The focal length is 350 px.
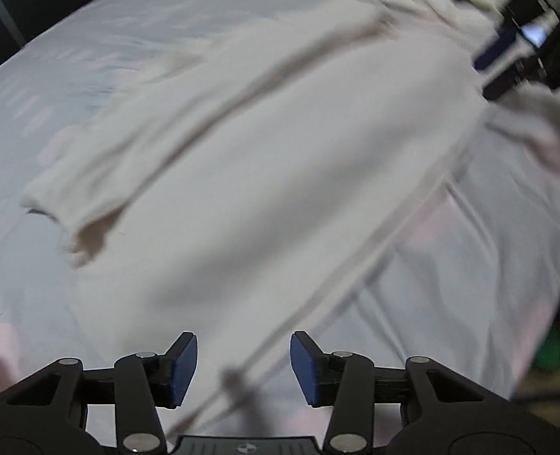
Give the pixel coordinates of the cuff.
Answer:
(74, 210)

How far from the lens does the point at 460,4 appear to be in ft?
1.324

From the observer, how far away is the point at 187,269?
226 mm

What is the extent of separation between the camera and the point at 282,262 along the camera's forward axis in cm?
21.9

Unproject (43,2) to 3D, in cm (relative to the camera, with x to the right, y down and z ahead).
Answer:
(-145.8, -151.7, 153.7)

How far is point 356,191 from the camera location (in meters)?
0.241

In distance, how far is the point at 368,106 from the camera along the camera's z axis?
11.69 inches

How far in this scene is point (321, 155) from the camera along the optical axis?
0.872 feet

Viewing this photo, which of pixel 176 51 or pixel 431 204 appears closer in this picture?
pixel 431 204

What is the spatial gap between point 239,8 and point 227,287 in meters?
0.546

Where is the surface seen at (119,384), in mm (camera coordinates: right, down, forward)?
(-41, 40, 77)

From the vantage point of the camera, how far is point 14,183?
357 mm

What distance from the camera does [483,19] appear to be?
15.00 inches

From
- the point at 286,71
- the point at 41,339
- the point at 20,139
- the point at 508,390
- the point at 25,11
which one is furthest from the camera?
the point at 25,11

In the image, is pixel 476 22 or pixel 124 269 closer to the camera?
pixel 124 269

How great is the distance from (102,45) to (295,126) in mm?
590

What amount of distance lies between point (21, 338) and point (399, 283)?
0.288 m

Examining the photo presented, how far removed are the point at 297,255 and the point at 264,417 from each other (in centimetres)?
9.9

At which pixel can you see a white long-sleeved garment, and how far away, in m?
(244, 168), 0.271 m
